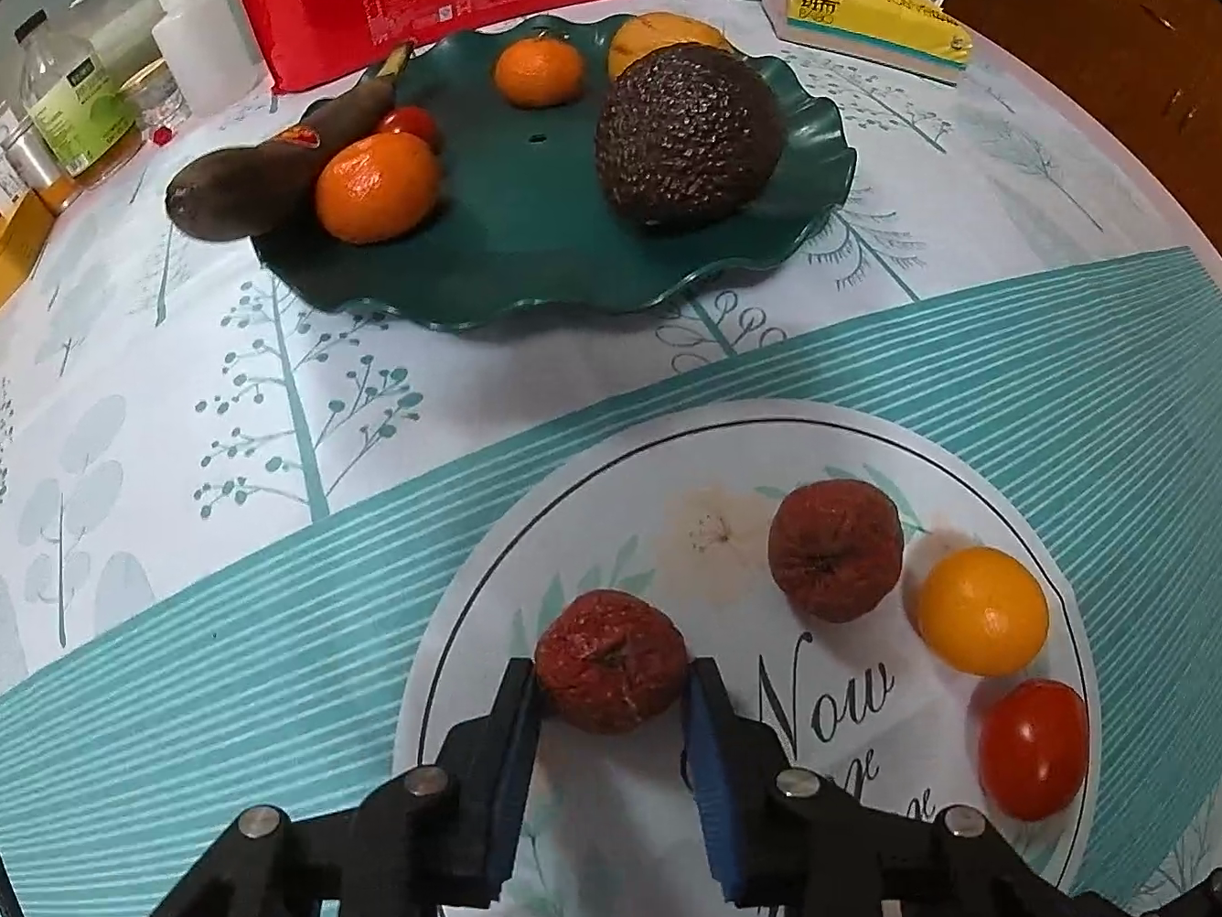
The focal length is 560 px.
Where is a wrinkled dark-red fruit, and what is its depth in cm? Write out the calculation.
Pixel: (613, 656)
Edges: (549, 694), (673, 624)
Apparent size = √((673 - 549)² + (694 - 624)²) = 142 px
Actual size ≈ 2.9 cm
Depth = focal length × actual size / apparent size = 560 × 2.9 / 142 = 11.4 cm
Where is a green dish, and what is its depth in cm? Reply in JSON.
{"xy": [521, 231], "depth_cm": 17.1}
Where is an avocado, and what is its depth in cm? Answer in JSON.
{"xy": [689, 131], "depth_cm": 12.8}
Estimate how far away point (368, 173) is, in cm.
14.5
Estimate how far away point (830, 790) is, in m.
0.076
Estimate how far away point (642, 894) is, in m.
0.111
